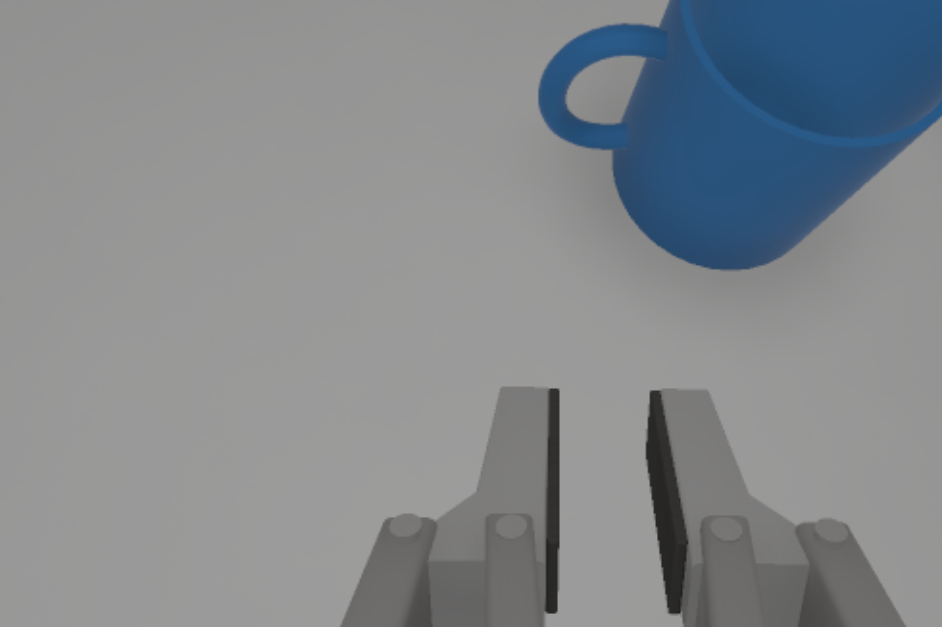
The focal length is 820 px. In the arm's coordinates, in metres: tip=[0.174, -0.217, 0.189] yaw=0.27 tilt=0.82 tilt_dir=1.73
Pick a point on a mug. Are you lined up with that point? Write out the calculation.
Mug: pixel (791, 47)
Spot straight below the gripper: (530, 483)
Error right in the picture ≈ 0.097 m
Error up in the picture ≈ 0.165 m
Picture right, in the arm's axes = (cos(yaw), sin(yaw)) = (cos(0.27), sin(0.27)) = (0.964, 0.267)
Picture up, in the arm's axes = (-sin(yaw), cos(yaw)) = (-0.267, 0.964)
Move = error right × picture right + error up × picture up = 0.097 × (0.964, 0.267) + 0.165 × (-0.267, 0.964) = (0.049, 0.185) m
New position = tip + move = (0.174, -0.217) + (0.049, 0.185) = (0.223, -0.032) m
Length of the move = √(0.049² + 0.185²) = 0.191 m
Lined up (within 0.02 m)? 0.191 ≥ 0.02, so no
